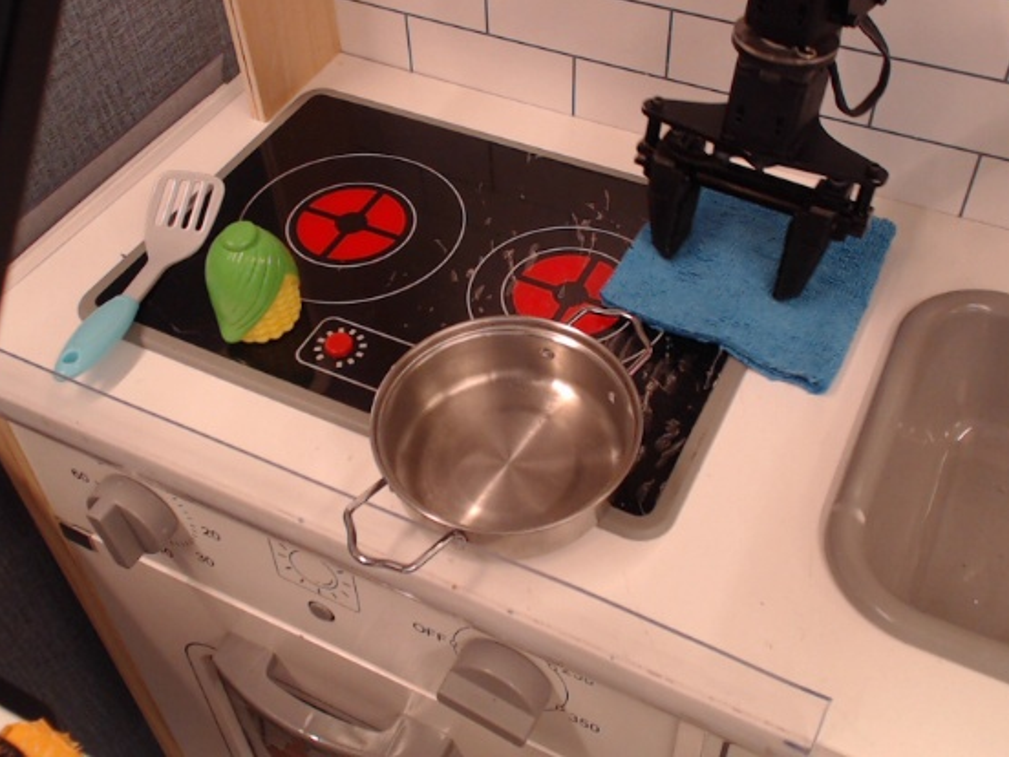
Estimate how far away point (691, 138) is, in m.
0.469
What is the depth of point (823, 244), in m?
0.446
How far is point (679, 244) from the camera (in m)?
0.498
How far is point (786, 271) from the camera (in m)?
0.459
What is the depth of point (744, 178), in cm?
46.0
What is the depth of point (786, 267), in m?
0.458
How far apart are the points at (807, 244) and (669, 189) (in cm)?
6.2
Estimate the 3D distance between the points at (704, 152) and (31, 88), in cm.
35.2
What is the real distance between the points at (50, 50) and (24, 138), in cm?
1.3
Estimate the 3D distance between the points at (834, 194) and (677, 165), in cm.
6.5
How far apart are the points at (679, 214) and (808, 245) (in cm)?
6.1
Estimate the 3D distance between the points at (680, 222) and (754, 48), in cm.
9.5
